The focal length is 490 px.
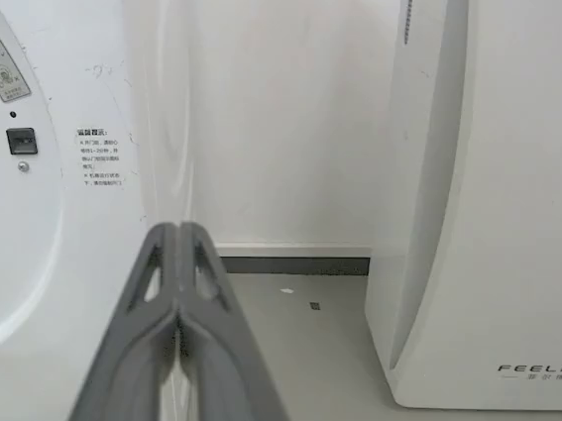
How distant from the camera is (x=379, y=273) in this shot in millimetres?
801

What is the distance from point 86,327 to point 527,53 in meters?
0.478

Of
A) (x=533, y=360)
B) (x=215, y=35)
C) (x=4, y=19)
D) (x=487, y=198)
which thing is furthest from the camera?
(x=215, y=35)

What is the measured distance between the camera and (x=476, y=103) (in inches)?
20.58

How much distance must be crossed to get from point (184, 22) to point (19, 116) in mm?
443

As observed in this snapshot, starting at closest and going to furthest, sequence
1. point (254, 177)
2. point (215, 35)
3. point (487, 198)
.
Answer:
point (487, 198) → point (215, 35) → point (254, 177)

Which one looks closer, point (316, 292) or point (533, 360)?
point (533, 360)

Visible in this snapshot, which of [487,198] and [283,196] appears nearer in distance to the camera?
[487,198]

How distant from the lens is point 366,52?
0.860 metres

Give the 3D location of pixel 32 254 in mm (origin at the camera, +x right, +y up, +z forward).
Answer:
(-223, -40, 407)

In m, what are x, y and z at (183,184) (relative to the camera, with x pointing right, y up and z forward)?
(-0.141, 0.038, 0.705)

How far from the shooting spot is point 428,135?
0.584 meters

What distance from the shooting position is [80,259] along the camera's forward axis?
0.390 metres

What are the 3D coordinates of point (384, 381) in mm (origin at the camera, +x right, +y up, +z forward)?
(155, -266, 810)

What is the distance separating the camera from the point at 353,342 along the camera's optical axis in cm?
88.3

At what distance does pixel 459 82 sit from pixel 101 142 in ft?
1.242

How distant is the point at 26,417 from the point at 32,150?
306mm

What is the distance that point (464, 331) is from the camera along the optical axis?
67.0 centimetres

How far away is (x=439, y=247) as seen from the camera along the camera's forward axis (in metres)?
0.616

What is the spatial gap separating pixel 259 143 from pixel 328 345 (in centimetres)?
37.9

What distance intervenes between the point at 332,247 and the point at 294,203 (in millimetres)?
124

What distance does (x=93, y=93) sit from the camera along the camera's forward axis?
0.329 m

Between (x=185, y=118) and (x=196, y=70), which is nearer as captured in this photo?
(x=185, y=118)
